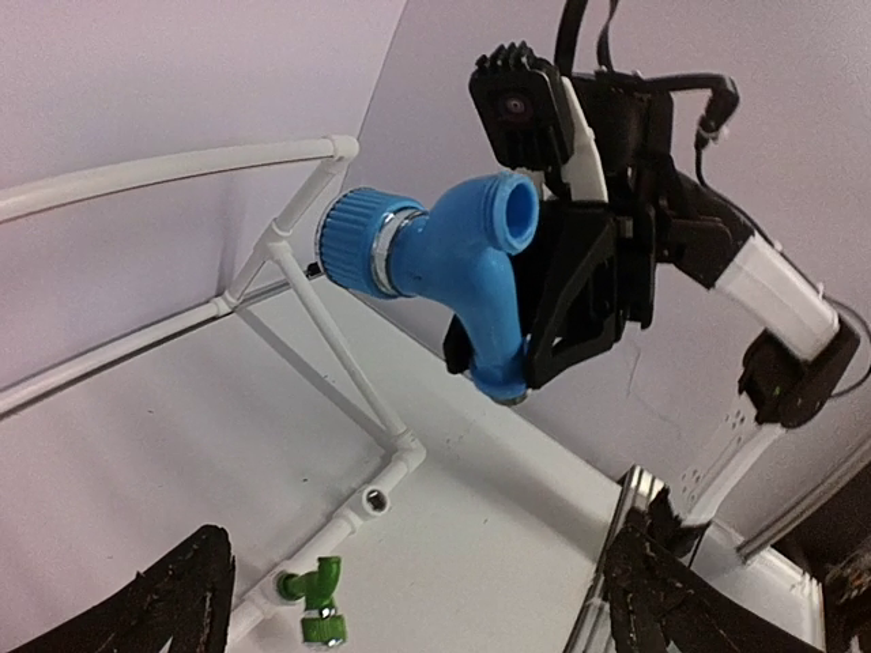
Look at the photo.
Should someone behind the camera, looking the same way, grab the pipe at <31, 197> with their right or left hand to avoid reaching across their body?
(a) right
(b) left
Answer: b
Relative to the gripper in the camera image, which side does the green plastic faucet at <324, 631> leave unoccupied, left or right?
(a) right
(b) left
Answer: a
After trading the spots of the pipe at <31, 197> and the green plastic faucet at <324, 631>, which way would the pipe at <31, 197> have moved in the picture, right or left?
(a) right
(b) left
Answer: a
